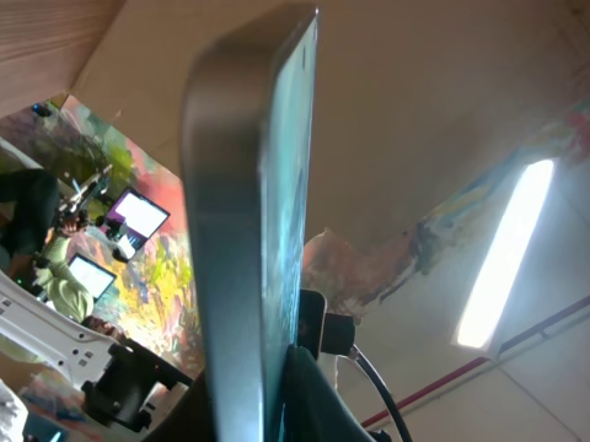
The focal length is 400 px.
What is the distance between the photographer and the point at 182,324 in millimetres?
3072

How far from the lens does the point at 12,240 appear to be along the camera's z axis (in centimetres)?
170.2

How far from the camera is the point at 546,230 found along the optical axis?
2.31 meters

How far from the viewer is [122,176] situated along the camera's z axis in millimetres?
2327

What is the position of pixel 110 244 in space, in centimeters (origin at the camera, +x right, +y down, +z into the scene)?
(-122.0, 15.8, 254.0)

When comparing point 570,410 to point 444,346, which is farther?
point 444,346

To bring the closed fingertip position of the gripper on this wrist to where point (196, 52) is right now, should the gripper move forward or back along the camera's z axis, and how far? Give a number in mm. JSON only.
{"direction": "forward", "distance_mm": 673}

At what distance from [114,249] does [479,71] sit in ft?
7.93

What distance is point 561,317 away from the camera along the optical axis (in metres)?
2.23

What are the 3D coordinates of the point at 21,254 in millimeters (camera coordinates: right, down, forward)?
(-1265, 156, 1746)

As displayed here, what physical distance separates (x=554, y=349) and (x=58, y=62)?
258.4cm

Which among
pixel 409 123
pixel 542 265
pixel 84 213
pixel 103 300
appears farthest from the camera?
pixel 103 300

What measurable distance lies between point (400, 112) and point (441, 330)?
209.2 centimetres

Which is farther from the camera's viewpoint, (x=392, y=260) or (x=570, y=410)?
(x=392, y=260)

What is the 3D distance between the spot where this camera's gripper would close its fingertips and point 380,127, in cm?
82.3

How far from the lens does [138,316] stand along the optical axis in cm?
299.1

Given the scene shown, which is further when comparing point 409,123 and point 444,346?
point 444,346

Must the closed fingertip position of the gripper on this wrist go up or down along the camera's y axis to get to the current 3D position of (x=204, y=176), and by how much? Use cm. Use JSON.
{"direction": "up", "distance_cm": 3.9}

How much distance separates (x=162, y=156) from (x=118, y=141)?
5.182 ft

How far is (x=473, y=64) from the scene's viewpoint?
2.628 feet

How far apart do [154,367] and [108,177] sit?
211.3 cm

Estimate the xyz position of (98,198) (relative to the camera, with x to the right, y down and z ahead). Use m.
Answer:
(-1.165, -0.135, 2.284)

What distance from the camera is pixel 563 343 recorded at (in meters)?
2.21

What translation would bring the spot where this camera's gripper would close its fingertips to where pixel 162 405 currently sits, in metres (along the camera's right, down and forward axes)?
(-0.148, 0.184, 0.362)

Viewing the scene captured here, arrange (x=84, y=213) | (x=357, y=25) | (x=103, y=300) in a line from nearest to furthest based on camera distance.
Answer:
(x=357, y=25) < (x=84, y=213) < (x=103, y=300)

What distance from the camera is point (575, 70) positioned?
2.655ft

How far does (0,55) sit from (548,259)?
256.4 centimetres
